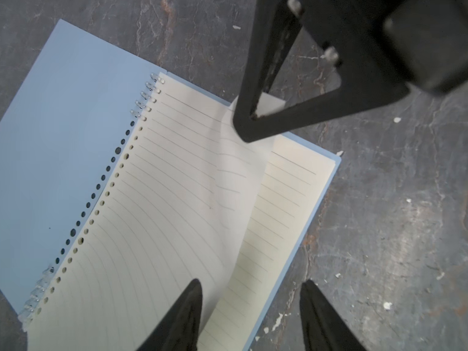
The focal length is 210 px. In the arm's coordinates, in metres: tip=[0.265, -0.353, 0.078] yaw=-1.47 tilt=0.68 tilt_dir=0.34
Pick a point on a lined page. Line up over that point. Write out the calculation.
Lined page: pixel (161, 234)
Spot straight below the gripper: (269, 255)
Error right in the picture ≈ -0.096 m
Error up in the picture ≈ 0.014 m
Picture right, in the arm's axes = (cos(yaw), sin(yaw)) = (cos(-1.47), sin(-1.47)) = (0.101, -0.995)
Picture up, in the arm's axes = (-sin(yaw), cos(yaw)) = (0.995, 0.101)
Move = error right × picture right + error up × picture up = -0.096 × (0.101, -0.995) + 0.014 × (0.995, 0.101) = (0.004, 0.097) m
Goal = tip + move = (0.265, -0.353) + (0.004, 0.097) = (0.269, -0.256) m
Length of the move = √(0.004² + 0.097²) = 0.097 m
Lined up already (within 0.02 m)? 0.097 ≥ 0.02, so no
